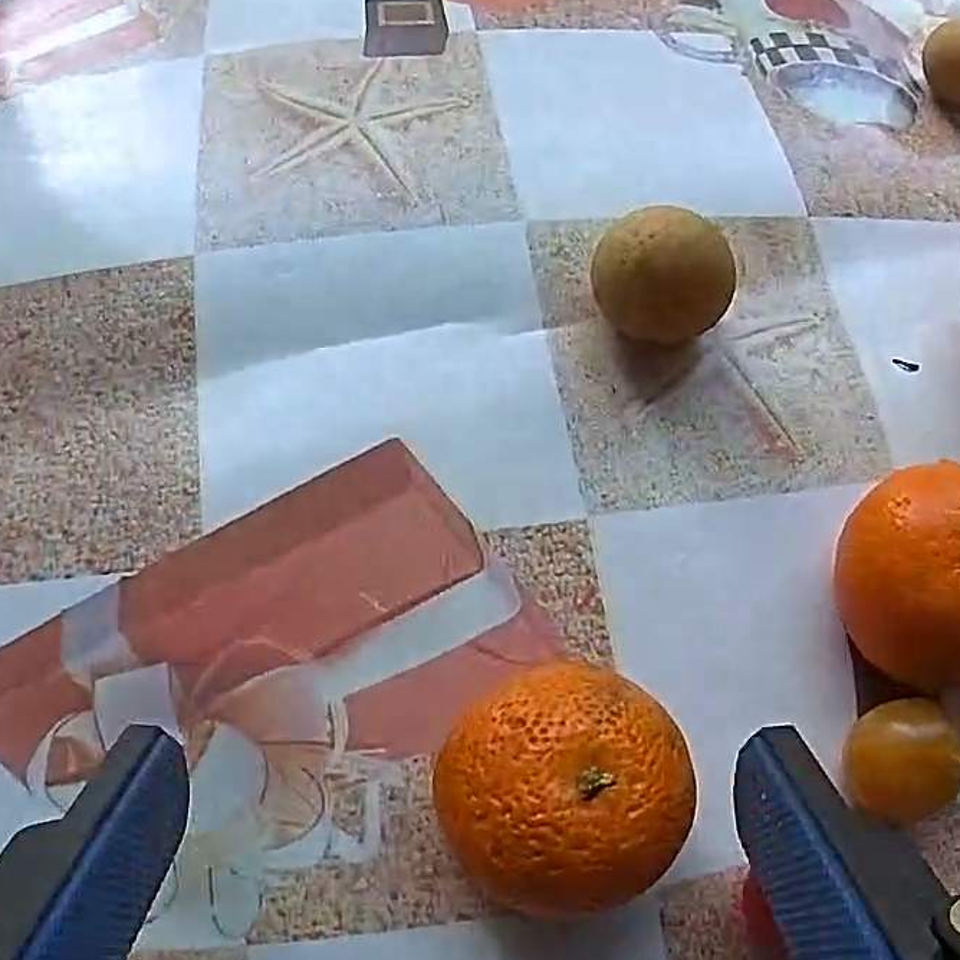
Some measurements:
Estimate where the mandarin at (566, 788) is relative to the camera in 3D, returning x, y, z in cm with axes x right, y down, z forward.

(1.4, 3.6, 10.9)

